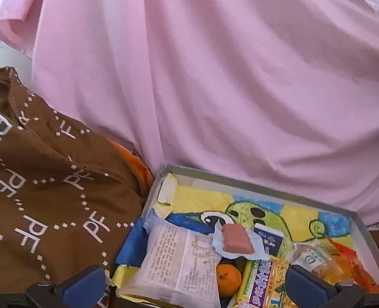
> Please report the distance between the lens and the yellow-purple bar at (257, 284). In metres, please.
Its depth is about 0.273 metres.
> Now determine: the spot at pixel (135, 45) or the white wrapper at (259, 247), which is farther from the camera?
The spot at pixel (135, 45), I'd say.
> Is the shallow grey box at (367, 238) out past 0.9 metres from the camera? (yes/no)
no
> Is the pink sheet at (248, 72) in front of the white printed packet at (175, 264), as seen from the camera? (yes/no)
no
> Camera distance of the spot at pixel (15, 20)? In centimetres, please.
Looks like 40.4 centimetres.
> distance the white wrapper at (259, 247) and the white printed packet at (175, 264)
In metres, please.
roughly 0.116 metres
